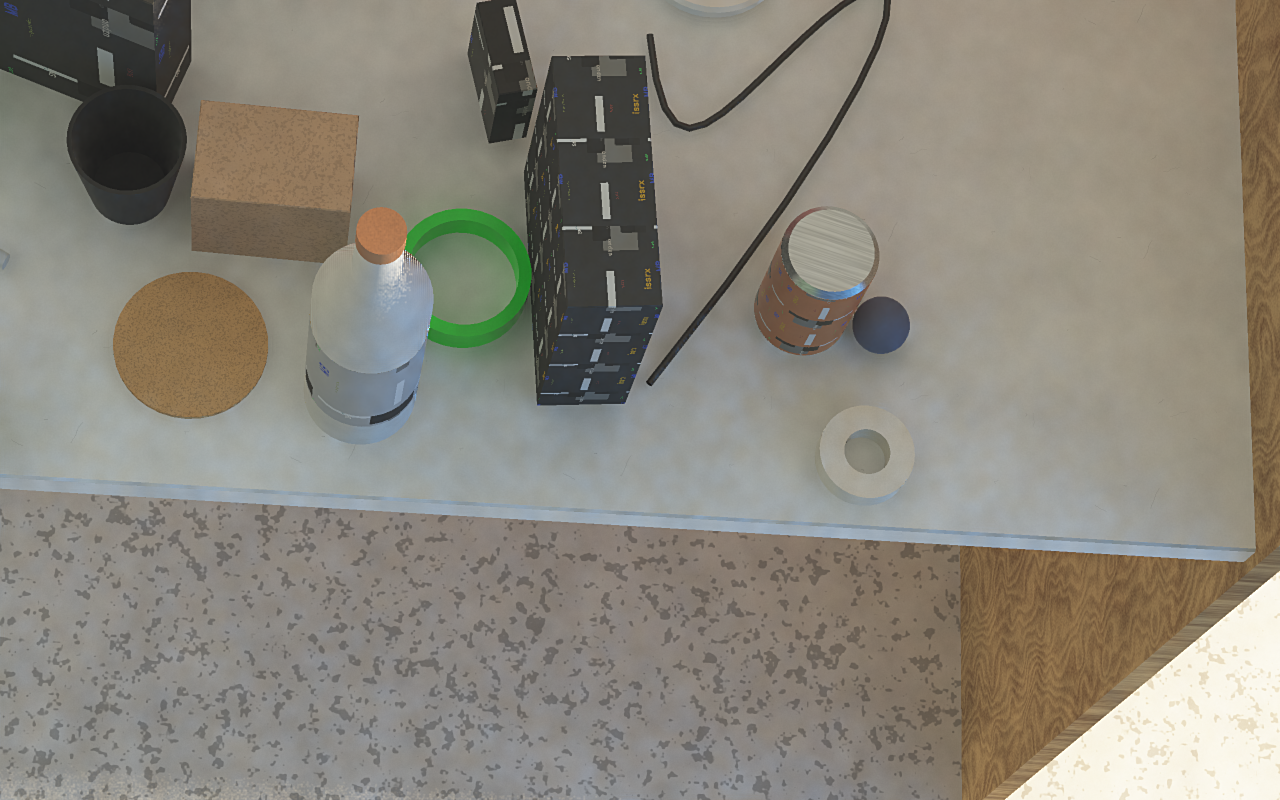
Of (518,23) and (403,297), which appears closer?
(403,297)

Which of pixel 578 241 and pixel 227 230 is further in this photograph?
pixel 227 230

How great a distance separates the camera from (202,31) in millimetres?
2239

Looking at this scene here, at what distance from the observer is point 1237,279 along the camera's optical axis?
227.9cm

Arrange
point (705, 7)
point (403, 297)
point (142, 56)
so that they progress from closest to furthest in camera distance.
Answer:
1. point (403, 297)
2. point (142, 56)
3. point (705, 7)

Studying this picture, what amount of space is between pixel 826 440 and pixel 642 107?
28.3cm

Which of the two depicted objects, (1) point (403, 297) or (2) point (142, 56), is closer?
(1) point (403, 297)

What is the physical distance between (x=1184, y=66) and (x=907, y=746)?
38.35 inches

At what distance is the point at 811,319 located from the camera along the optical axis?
2.146 meters

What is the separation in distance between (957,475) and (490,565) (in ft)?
3.196

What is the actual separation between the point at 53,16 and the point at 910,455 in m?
0.644

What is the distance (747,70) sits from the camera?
2.282m

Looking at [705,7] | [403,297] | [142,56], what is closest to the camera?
[403,297]

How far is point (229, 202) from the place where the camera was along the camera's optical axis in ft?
6.885

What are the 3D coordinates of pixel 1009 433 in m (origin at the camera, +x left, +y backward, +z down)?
(-0.256, -2.221, 0.023)

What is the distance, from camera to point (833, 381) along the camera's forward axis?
221.6 centimetres

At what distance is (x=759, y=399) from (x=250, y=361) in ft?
1.145

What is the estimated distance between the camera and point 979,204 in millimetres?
2272

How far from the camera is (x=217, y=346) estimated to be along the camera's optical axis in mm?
2164

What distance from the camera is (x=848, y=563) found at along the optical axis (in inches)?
124.00

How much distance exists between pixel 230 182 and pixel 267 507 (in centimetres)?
102.8

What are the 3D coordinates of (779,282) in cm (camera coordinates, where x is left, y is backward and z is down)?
(-9.3, -213.3, -7.8)

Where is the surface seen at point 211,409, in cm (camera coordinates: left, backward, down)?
(28.8, -214.9, 0.6)
